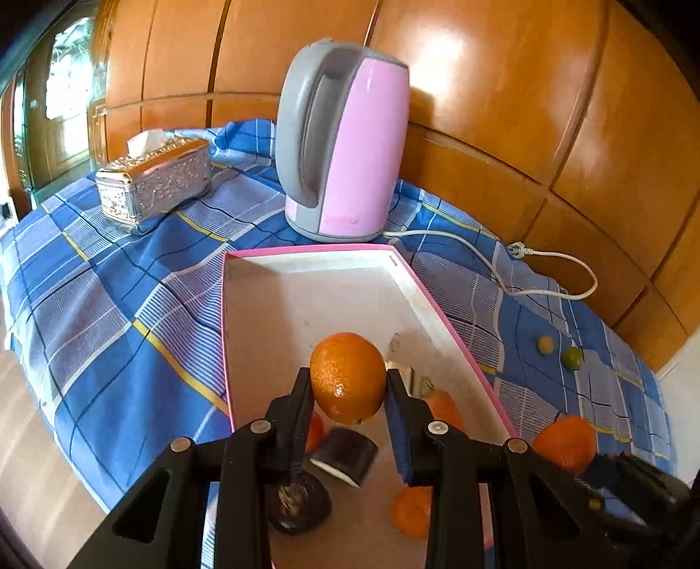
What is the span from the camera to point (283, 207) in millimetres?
377

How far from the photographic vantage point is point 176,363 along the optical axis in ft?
0.57

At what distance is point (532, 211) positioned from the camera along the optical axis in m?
0.39

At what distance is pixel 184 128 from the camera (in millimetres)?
522

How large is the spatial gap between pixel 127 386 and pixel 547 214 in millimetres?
642

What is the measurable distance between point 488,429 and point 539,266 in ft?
1.36

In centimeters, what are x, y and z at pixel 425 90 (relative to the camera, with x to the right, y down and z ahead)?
(13.5, -36.9, 33.9)

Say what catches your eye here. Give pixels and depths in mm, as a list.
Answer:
- pink kettle (345, 140): 238 mm
- silver tissue box (152, 179): 257 mm
- carrot (444, 409): 171 mm
- smaller orange fruit (411, 512): 118 mm

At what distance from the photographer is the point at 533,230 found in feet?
1.35

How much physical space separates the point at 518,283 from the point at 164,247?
52.3cm

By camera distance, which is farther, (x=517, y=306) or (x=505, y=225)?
(x=505, y=225)

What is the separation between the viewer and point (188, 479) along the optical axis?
0.172 feet

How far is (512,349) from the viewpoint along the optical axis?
10.93 inches

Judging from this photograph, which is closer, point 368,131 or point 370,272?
point 368,131

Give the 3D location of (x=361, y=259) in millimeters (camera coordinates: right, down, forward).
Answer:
(16, -50, 298)

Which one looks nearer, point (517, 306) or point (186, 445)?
point (186, 445)

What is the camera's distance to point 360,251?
0.957ft

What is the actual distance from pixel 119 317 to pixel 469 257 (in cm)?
45.9
